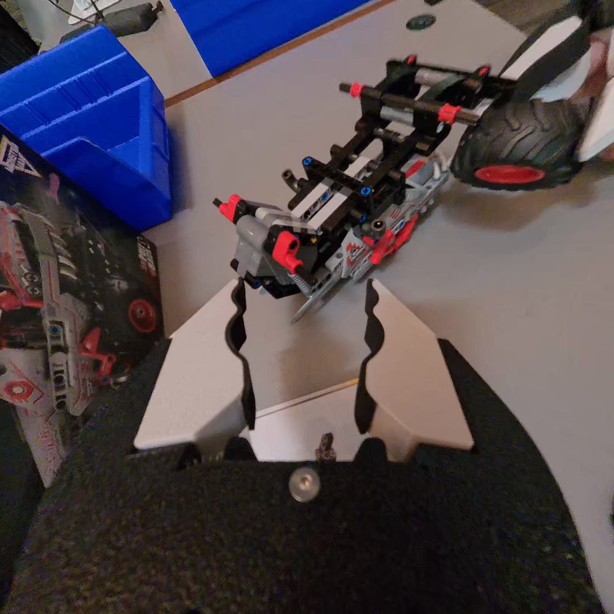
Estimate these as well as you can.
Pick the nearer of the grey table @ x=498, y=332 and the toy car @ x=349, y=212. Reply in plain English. the toy car
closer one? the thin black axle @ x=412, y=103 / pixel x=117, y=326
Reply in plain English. The thin black axle @ x=412, y=103, it seems.
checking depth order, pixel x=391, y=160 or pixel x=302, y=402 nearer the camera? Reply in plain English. Pixel x=391, y=160, I think.
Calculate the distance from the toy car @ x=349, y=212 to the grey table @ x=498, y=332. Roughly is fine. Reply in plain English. It comes to 130 millimeters.
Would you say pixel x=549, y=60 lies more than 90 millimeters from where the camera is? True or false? True
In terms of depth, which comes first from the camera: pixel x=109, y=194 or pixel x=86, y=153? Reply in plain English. Pixel x=86, y=153.
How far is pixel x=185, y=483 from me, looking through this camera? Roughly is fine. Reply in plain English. I'd estimate 50 millimeters.
